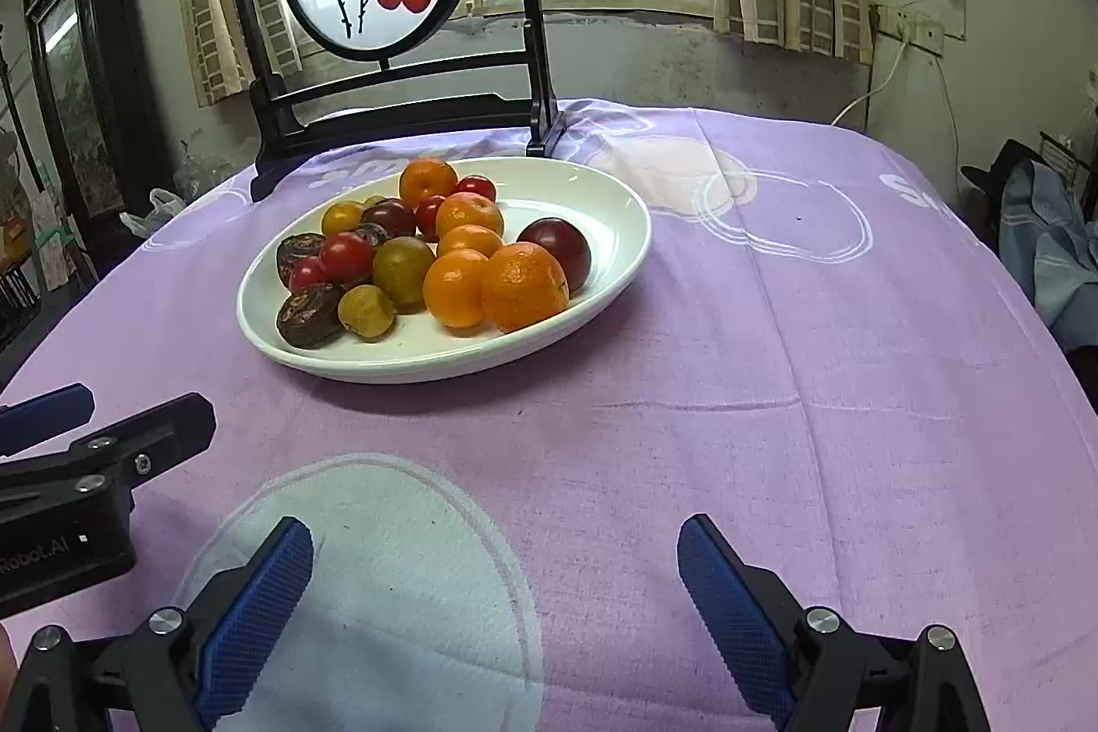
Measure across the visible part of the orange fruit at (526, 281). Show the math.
Real size ≈ 3.8 cm
Edge pixels: (482, 298), (562, 269)
Apparent size = √((562 - 482)² + (298 - 269)²) = 85 px
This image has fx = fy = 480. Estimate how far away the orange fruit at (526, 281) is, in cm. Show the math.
Distance from the camera = focal length · real size / apparent size = 480 · 3.8 / 85 = 21.5 cm
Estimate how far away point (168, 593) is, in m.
0.161
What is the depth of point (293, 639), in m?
0.147
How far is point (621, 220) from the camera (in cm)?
27.9
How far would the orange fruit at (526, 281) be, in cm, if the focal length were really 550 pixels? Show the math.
Distance from the camera = focal length · real size / apparent size = 550 · 3.8 / 85 = 24.6 cm
